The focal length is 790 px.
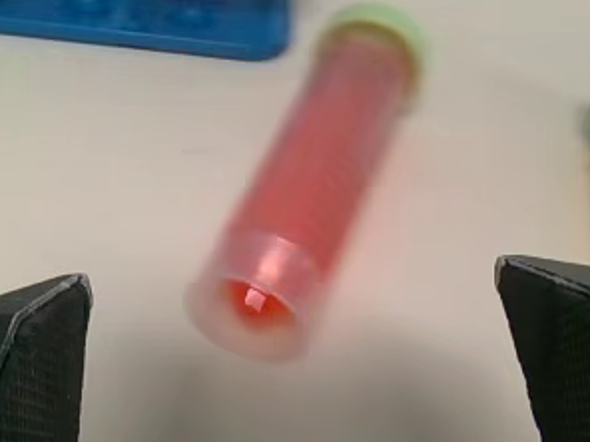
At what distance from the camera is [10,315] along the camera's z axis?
0.077m

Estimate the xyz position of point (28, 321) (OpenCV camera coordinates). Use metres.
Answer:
(-0.027, 0.010, 0.078)

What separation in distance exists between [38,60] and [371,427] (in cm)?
16.1

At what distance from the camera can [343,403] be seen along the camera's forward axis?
0.163 metres

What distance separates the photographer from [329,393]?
0.538 ft

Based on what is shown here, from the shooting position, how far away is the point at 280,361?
0.553ft

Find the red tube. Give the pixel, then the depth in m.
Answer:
[311,182], 0.186 m

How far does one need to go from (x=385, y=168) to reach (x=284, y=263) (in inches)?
2.80

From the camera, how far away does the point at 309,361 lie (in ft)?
0.557

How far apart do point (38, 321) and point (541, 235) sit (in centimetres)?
16.7

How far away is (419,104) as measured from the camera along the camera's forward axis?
0.844 ft

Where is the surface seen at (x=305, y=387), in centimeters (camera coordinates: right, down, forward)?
(0.2, 3.5, 16.4)

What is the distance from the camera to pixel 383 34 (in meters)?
0.242

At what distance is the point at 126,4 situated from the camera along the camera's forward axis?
258 mm
